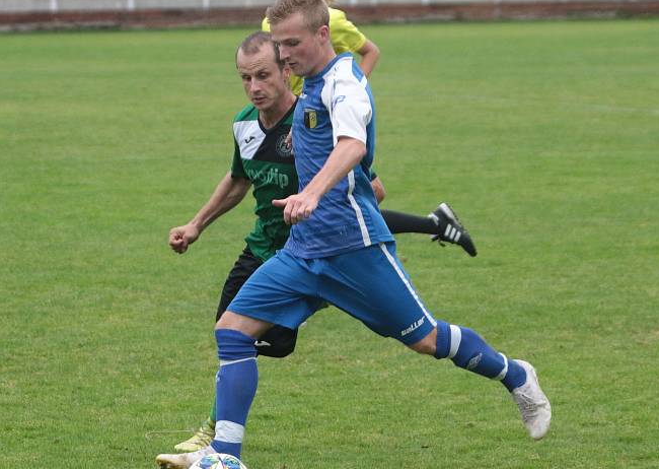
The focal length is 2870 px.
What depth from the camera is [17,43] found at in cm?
7687

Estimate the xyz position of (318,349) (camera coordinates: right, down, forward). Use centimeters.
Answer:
(-6, 66, 1650)

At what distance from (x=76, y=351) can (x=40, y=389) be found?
1.65 meters

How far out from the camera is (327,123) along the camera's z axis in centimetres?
1127

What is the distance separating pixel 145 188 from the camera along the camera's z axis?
28.8 meters

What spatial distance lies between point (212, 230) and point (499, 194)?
163 inches

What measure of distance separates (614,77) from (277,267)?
4045 cm

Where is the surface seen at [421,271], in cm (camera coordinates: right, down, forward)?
(67, 27, 2104)

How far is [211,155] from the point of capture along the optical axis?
33490 mm

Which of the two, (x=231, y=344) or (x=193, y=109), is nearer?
(x=231, y=344)

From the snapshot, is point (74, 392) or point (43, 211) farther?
point (43, 211)

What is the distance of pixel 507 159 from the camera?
3218cm

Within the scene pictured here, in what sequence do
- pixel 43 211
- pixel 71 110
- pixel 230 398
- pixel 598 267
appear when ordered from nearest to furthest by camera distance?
pixel 230 398 → pixel 598 267 → pixel 43 211 → pixel 71 110

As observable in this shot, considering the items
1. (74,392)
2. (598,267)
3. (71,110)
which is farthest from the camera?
(71,110)

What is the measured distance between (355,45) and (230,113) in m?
22.9

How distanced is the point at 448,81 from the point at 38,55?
61.3 feet

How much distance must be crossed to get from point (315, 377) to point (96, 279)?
17.7 feet

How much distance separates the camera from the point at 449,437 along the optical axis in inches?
511

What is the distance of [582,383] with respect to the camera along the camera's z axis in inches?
583

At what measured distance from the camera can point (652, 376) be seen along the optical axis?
15.1 meters

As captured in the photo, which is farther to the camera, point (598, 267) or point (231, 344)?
point (598, 267)

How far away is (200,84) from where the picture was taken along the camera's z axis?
2003 inches

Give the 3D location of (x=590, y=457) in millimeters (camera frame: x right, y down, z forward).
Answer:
(1119, 954, 12281)
